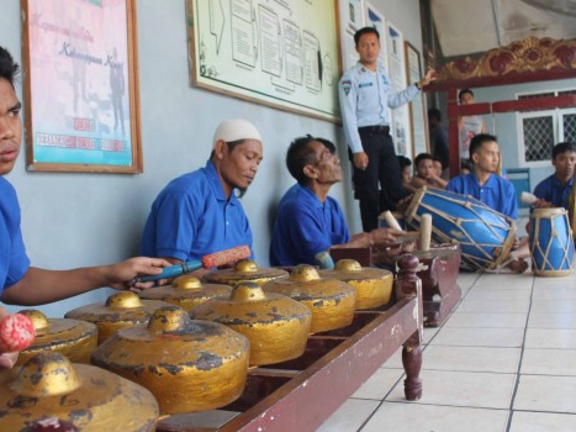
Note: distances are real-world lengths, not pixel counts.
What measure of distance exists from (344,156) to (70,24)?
10.8 feet

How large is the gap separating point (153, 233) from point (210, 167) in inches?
15.9

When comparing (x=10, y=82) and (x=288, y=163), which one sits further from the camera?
(x=288, y=163)

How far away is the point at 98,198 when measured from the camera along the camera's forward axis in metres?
2.36

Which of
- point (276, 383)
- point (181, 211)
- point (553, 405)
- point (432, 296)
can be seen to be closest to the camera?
point (276, 383)

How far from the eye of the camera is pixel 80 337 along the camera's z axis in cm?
102

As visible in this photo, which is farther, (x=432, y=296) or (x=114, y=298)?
(x=432, y=296)

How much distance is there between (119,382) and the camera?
0.77 m

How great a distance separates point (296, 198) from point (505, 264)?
215 cm

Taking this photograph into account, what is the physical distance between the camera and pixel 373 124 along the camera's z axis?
506 cm

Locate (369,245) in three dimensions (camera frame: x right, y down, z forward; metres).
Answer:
(0.39, 0.14, 3.11)

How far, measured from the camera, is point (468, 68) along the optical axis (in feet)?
19.0

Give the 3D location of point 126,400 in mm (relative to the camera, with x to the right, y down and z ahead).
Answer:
(-184, 210, 727)

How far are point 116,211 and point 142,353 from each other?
64.3 inches

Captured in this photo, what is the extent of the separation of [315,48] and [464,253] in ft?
5.87

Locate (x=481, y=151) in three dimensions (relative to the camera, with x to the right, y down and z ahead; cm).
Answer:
(148, -50, 506)

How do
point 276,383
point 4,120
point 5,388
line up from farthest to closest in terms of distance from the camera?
1. point 4,120
2. point 276,383
3. point 5,388

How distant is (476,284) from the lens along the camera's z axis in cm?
429

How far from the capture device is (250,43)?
353cm

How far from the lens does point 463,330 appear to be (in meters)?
2.93

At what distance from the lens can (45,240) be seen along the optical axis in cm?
209

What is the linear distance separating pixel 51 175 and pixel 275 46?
6.80ft

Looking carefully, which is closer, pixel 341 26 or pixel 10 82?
pixel 10 82
